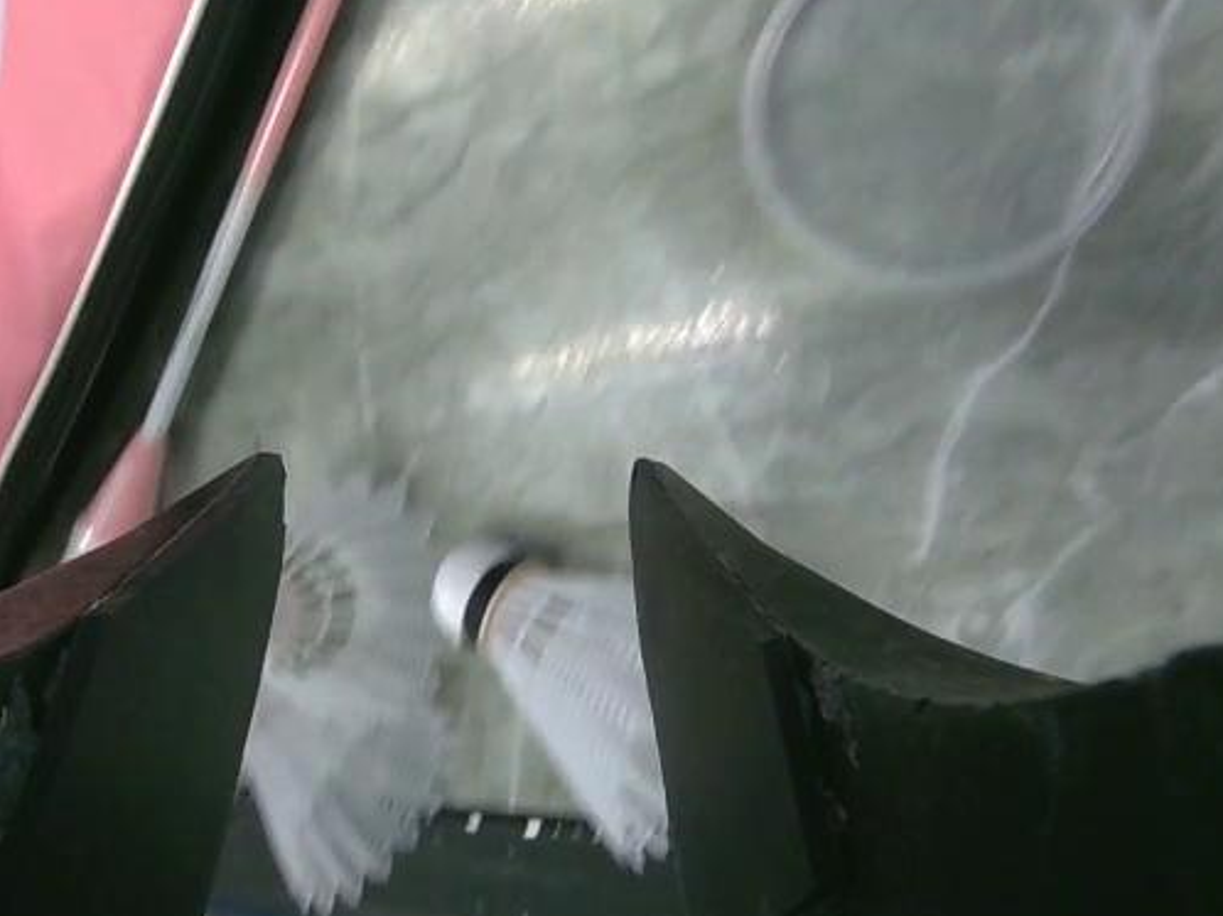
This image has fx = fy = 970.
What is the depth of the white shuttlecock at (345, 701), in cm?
27.4
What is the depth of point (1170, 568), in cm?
18.4
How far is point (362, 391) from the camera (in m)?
0.260
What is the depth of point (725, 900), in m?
0.087
